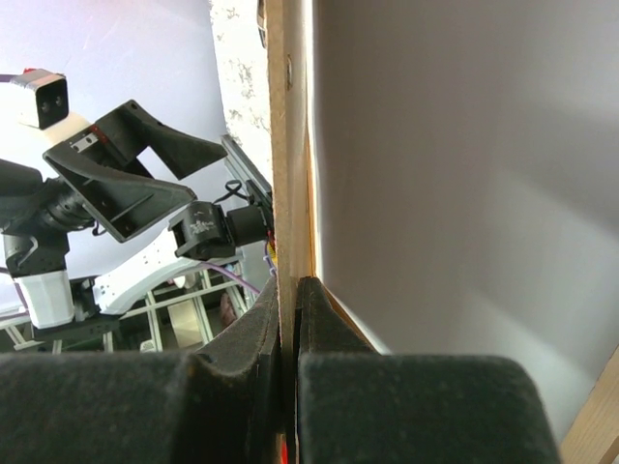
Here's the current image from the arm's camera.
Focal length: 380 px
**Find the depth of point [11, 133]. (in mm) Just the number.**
668

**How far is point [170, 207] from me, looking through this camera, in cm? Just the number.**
35.1

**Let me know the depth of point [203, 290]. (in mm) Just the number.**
2731

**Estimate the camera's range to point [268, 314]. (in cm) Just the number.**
10.0

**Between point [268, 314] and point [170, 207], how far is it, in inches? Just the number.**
11.1

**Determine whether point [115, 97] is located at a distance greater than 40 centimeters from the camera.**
Yes.

